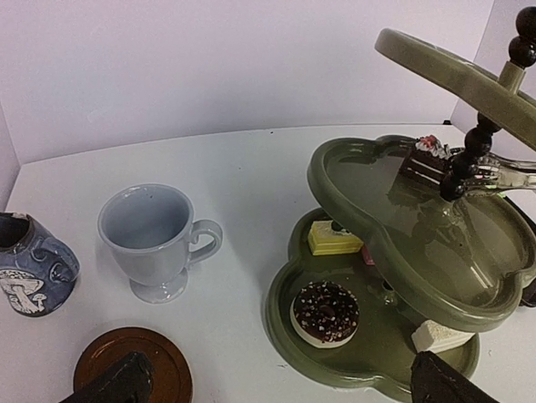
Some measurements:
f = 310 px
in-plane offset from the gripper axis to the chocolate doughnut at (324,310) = 3.9cm to the right, then 11.6cm down
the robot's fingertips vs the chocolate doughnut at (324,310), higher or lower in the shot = lower
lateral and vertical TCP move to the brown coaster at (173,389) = 9.3cm to the left, then 14.3cm down
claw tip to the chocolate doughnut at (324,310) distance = 19.8cm
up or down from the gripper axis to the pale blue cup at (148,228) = down
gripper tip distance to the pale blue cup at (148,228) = 24.6cm
